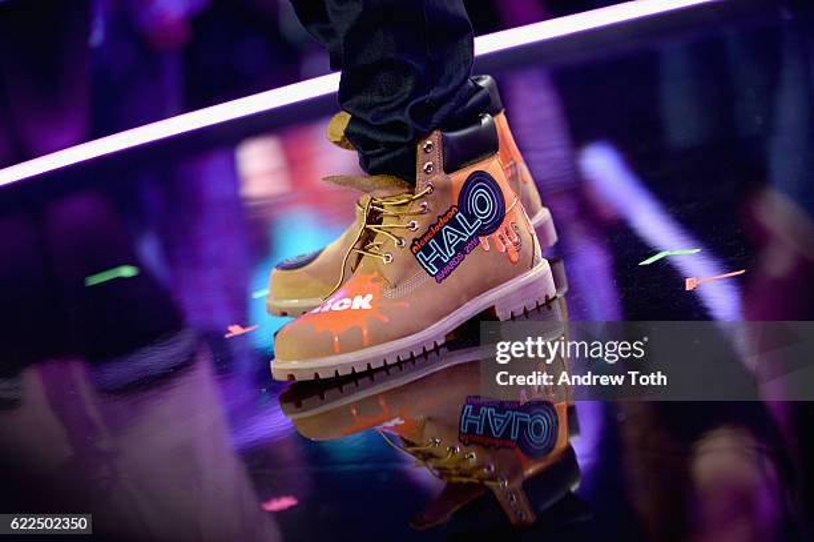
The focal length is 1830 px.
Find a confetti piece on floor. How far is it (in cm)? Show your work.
Position in the image: (698, 281)
Edges: (684, 285), (745, 271)
Apparent size = sqrt((745 - 684)^2 + (285 - 271)^2) = 63 px
Actual size: about 6.1 cm
Distance = focal length * actual size / apparent size = 1830 * 6.1 / 63 = 177.2 cm
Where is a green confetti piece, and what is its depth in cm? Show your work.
Position in the image: (667, 255)
Edges: (639, 263), (700, 249)
Apparent size = sqrt((700 - 639)^2 + (263 - 249)^2) = 63 px
Actual size: about 6.4 cm
Distance = focal length * actual size / apparent size = 1830 * 6.4 / 63 = 185.9 cm
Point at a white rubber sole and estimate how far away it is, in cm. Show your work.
Position in the image: (434, 334)
Edges: (274, 377), (553, 284)
Apparent size = sqrt((553 - 274)^2 + (377 - 284)^2) = 294 px
Actual size: about 28.0 cm
Distance = focal length * actual size / apparent size = 1830 * 28.0 / 294 = 174.3 cm
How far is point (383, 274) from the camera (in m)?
1.754
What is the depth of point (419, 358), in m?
1.732
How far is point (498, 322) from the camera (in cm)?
179.1
